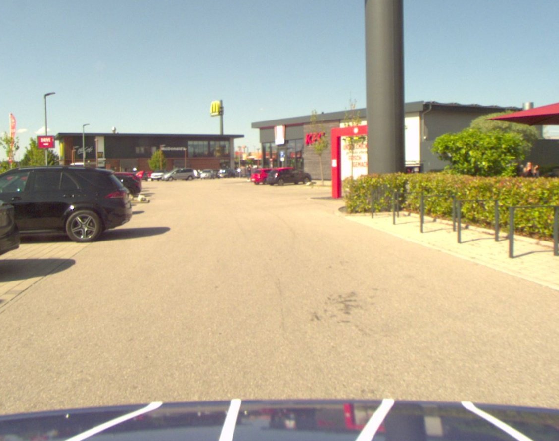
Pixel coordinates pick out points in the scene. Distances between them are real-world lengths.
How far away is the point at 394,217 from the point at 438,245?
4222mm

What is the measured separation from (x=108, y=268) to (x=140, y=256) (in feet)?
3.52

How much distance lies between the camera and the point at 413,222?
1272 centimetres

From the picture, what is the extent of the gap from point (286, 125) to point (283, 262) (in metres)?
39.5

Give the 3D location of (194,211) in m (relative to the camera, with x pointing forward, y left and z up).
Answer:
(18.09, 3.56, 0.40)

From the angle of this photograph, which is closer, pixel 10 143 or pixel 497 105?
pixel 10 143

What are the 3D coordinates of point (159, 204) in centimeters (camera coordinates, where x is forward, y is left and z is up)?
(2249, 625, 84)

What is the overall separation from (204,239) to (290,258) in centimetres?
311

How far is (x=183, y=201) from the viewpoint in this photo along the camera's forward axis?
24.2 metres

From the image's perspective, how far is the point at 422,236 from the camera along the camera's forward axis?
32.8 feet

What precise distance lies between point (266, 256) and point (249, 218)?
6377 mm

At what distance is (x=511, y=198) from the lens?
30.3 feet

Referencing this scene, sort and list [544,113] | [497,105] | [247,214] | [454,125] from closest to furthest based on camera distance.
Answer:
[544,113] → [247,214] → [454,125] → [497,105]

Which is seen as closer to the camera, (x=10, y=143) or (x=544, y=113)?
(x=544, y=113)

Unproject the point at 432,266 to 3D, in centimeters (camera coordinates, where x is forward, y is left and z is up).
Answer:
(765, -240, -70)

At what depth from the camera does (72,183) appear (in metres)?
9.91

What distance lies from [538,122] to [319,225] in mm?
7080

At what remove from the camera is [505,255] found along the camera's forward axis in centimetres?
821

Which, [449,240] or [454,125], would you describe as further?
[454,125]

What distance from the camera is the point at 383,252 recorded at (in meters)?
8.72

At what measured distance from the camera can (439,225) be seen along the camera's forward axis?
11.7m

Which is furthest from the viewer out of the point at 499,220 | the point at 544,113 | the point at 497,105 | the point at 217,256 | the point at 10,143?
the point at 497,105

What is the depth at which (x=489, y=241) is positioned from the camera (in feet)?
31.5
